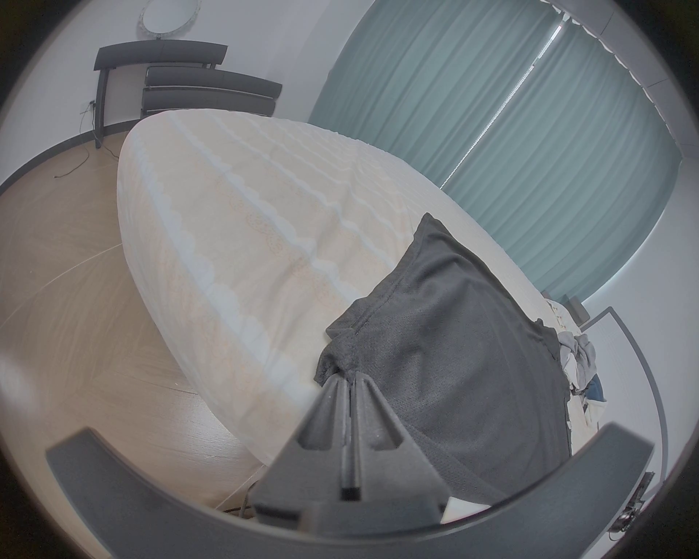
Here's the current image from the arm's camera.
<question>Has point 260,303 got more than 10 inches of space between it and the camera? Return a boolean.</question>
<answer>false</answer>
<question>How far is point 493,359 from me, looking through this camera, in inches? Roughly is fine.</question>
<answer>7 inches</answer>
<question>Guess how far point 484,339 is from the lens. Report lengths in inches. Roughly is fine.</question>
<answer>8 inches</answer>
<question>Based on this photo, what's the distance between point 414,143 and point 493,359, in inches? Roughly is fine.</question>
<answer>70 inches</answer>
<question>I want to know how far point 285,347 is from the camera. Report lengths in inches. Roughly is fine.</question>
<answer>4 inches</answer>
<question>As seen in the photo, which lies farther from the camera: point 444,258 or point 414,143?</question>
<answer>point 414,143</answer>
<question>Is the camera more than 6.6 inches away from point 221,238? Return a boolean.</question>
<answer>false</answer>
